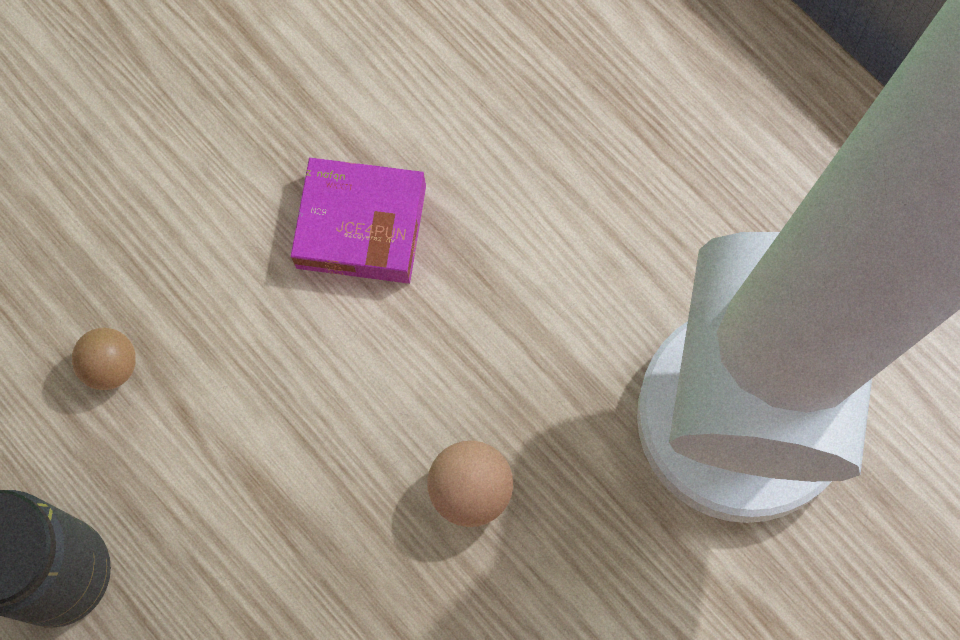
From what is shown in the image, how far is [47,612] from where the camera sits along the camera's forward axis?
0.988 metres

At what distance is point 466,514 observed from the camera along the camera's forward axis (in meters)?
1.022

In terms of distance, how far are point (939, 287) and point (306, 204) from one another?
0.568 meters

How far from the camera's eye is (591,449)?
1077 millimetres

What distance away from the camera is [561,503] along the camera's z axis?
1.067 metres

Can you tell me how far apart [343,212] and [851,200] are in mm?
538

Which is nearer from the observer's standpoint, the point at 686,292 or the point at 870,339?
the point at 870,339

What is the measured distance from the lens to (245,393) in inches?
43.12

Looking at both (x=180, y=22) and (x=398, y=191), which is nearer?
(x=398, y=191)

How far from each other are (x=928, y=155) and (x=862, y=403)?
366mm

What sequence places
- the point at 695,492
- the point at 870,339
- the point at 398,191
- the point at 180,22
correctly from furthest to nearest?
the point at 180,22, the point at 398,191, the point at 695,492, the point at 870,339

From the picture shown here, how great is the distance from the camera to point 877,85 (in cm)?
114.0

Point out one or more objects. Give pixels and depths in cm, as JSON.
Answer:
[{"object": "ball", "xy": [470, 483], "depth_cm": 101.6}]

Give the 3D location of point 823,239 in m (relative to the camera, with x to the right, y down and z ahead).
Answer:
(0.143, -0.034, 0.659)

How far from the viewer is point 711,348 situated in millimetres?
888

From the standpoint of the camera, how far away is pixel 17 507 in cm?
94.3

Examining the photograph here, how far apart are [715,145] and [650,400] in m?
0.205

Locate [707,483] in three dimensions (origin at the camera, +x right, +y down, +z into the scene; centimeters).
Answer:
(14.8, 10.7, 103.2)
